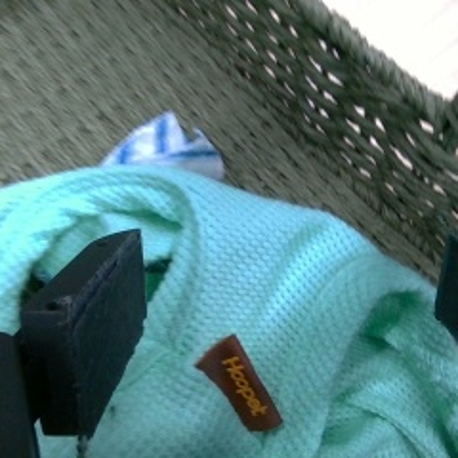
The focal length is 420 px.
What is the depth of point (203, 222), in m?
0.125
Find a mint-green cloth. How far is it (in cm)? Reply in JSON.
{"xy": [279, 281], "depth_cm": 12.5}
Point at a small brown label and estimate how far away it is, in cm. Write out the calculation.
Location: (226, 365)
Endpoints: (214, 347), (264, 430)
Span in pixels = √((264 - 214)² + (430 - 347)²) = 97 px
Actual span ≈ 2.7 cm
Depth = focal length · actual span / span in pixels = 420 · 2.7 / 97 = 11.7 cm
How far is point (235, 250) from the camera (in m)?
0.125
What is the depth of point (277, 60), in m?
0.161
